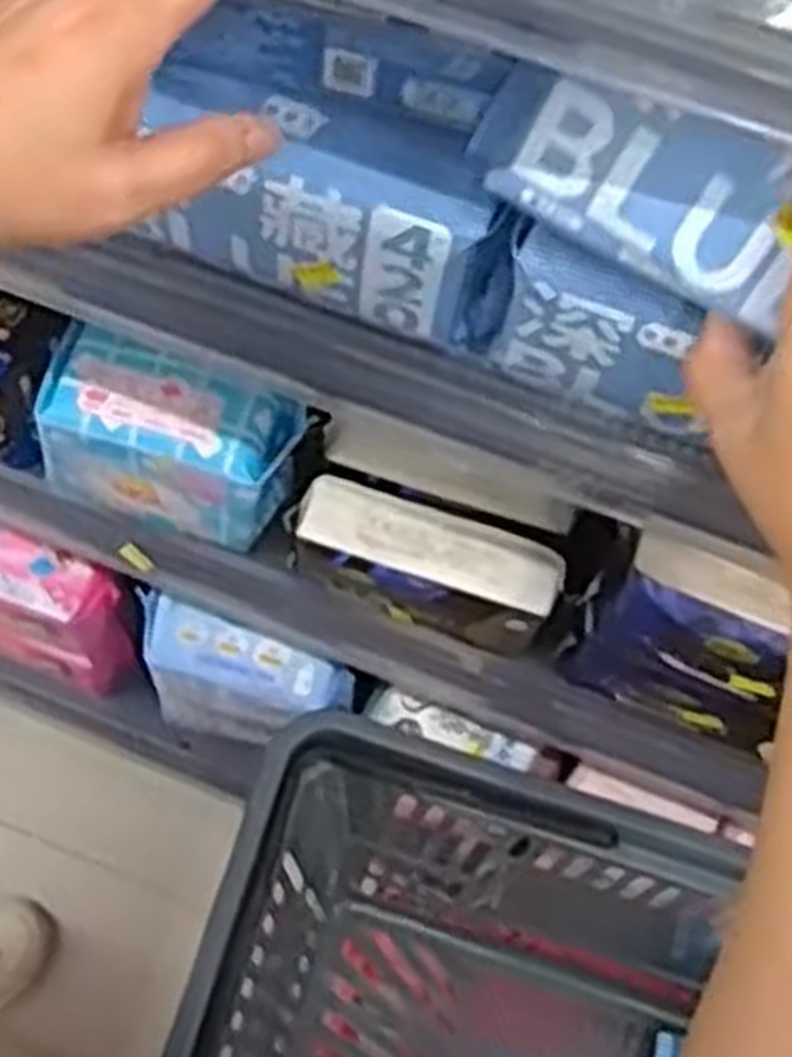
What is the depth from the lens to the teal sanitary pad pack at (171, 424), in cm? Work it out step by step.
Edges: (35, 398), (292, 489)
Physical span across the view ≈ 16.1 cm
Span in pixels = √((292 - 35)² + (489 - 398)²) = 273 px
Focal length ≈ 1350 px
Distance = focal length · physical span / span in pixels = 1350 · 16.1 / 273 = 79.6 cm
